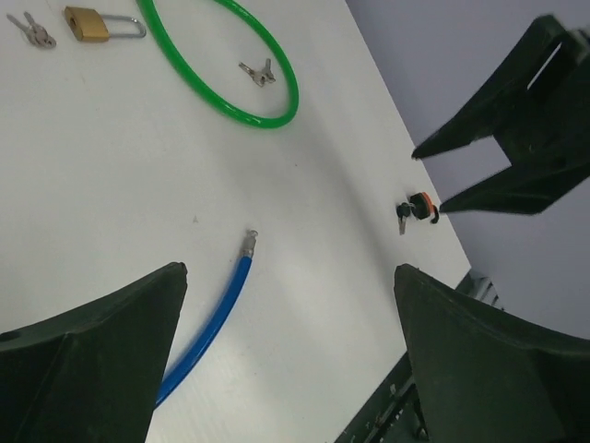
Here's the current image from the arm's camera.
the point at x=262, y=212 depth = 40.4 centimeters
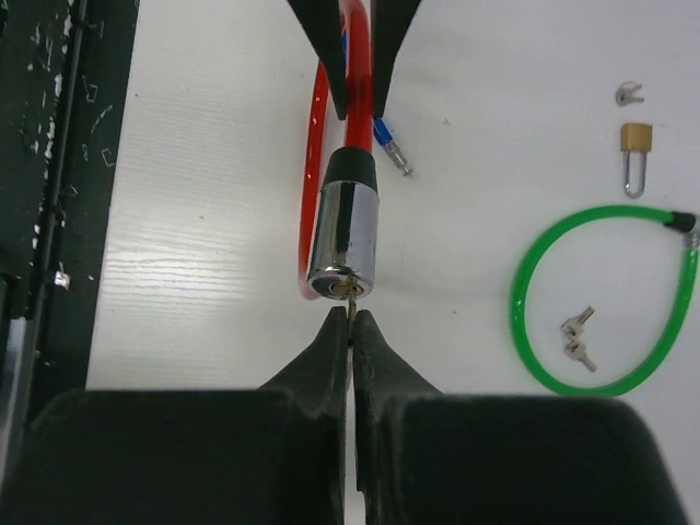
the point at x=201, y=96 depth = 34.1 centimeters
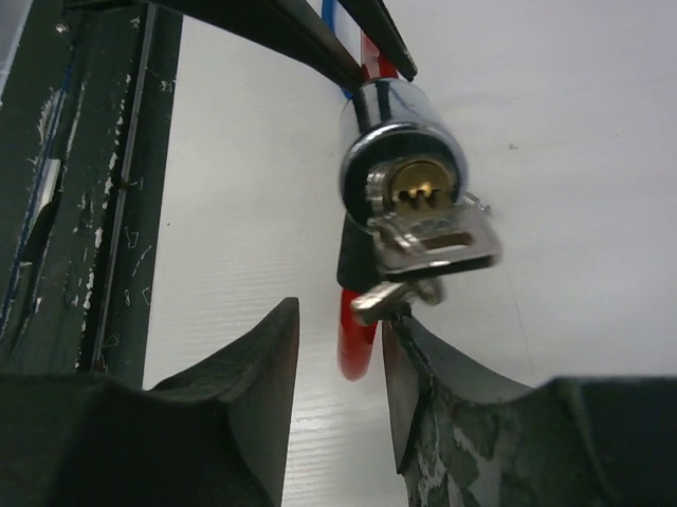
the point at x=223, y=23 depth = 11.8 centimeters
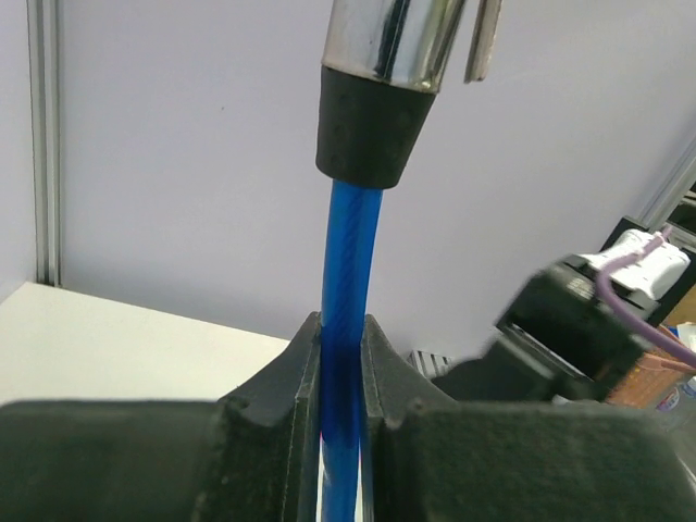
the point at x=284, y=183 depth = 73.9 centimeters
